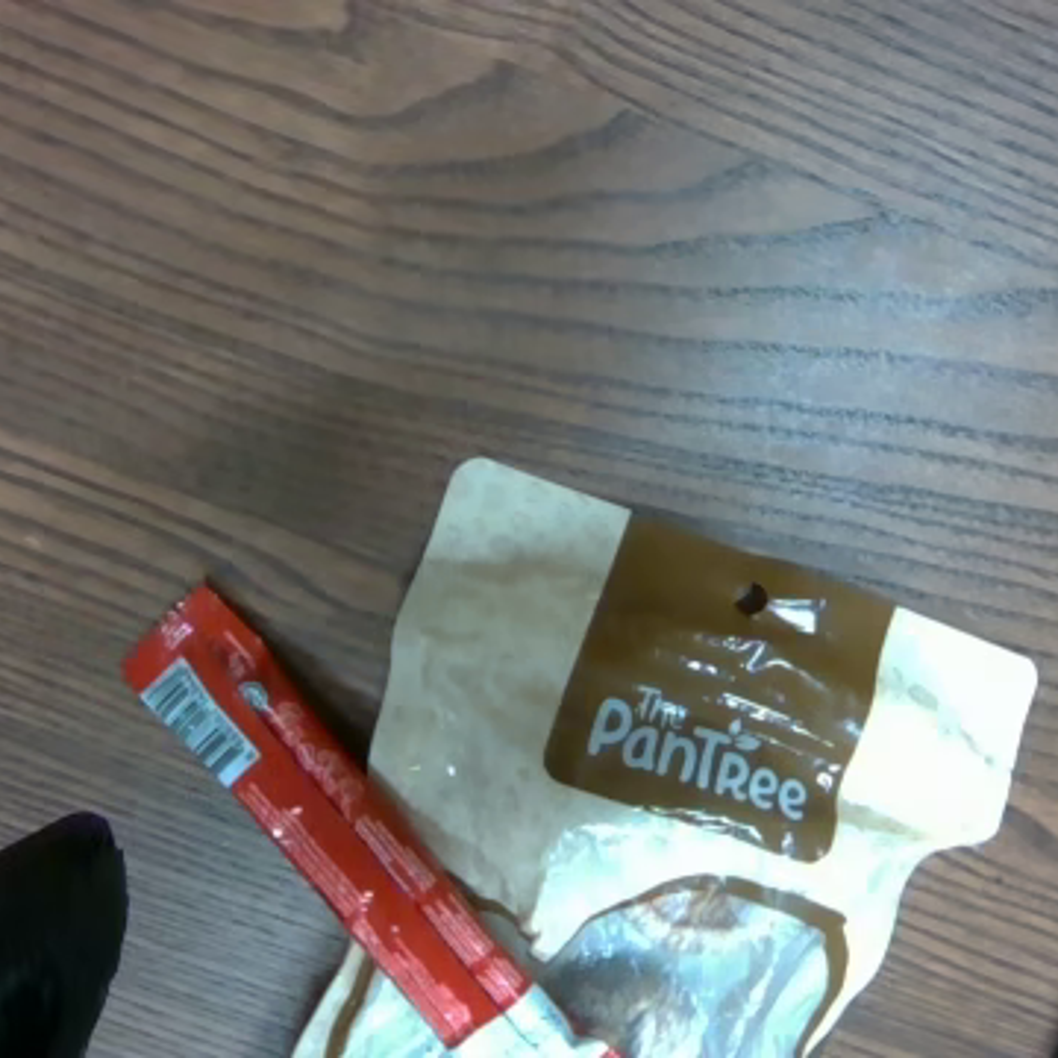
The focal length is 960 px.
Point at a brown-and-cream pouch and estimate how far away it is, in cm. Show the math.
Location: (689, 739)
Edge pixels: (386, 699), (906, 877)
Apparent size = √((906 − 386)² + (877 − 699)²) = 550 px
Actual size ≈ 13.4 cm
Distance = focal length × actual size ÷ apparent size = 960 × 13.4 ÷ 550 = 23.4 cm
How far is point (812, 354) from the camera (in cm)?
22.9
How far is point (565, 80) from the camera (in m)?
0.218
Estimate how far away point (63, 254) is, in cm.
22.2
